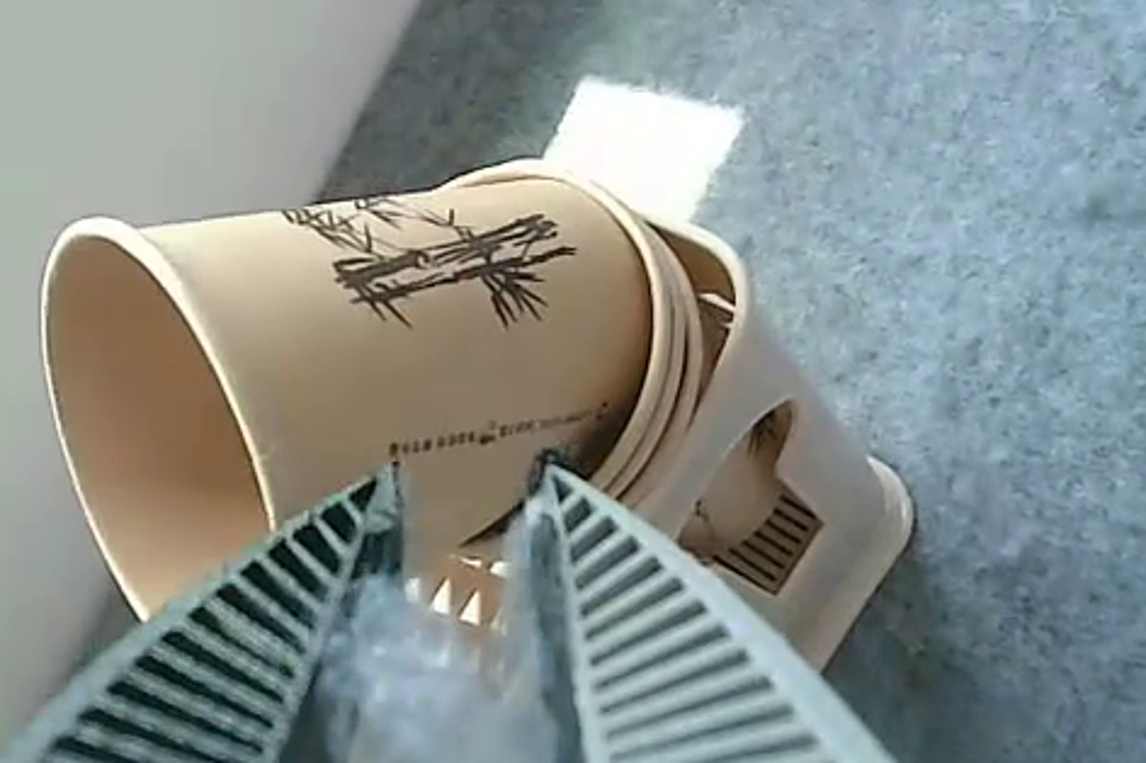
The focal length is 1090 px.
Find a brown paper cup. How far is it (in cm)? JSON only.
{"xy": [452, 331], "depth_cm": 16.6}
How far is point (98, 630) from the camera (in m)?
0.482
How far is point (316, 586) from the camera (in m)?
0.111
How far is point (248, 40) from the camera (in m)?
0.465
